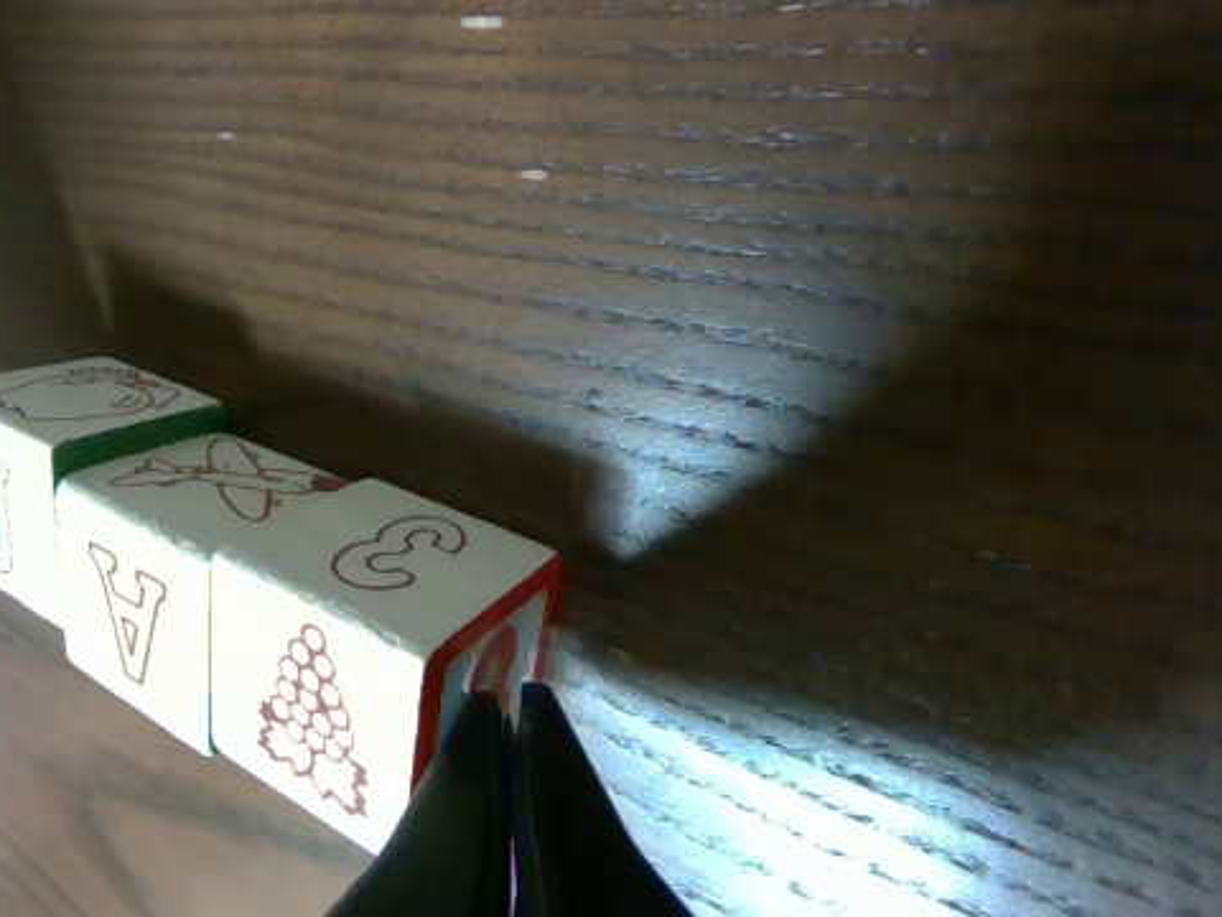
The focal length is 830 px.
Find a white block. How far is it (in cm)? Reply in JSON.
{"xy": [199, 495], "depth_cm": 10.5}
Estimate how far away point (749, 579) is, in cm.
9.1
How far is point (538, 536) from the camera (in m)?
0.105
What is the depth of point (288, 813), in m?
0.149
